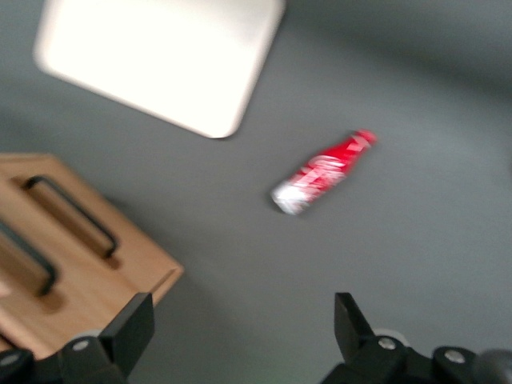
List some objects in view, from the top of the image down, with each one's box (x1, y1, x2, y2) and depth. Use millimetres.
1. white rectangular tray: [34, 0, 284, 138]; 540 mm
2. red soda bottle: [271, 130, 377, 214]; 520 mm
3. wooden drawer box: [0, 154, 182, 358]; 380 mm

